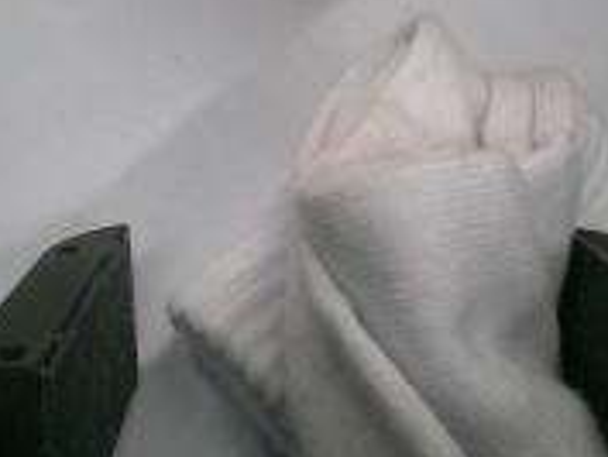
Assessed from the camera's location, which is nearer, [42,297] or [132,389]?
[42,297]

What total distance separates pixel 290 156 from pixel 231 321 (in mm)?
44

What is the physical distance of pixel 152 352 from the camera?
10.5 cm

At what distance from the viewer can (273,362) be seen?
87 millimetres

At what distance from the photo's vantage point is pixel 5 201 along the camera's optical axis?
0.350 feet

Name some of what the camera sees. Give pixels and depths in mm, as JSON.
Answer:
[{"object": "sock", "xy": [437, 379], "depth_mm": 74}]

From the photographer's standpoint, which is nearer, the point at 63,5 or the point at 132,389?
the point at 132,389

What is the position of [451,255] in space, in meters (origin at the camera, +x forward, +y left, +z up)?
(0.076, -0.015, -0.003)

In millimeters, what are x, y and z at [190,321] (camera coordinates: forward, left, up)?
(89, 14, -11)

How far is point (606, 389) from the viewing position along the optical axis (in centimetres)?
8.2

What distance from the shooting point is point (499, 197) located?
0.079m

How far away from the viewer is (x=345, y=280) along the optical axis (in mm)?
77

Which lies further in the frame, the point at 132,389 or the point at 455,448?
the point at 132,389

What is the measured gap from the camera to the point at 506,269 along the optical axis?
0.079m

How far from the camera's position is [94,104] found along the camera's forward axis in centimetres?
11.8

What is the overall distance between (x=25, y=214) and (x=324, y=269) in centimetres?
5.1

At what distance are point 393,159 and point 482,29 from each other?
8.7cm
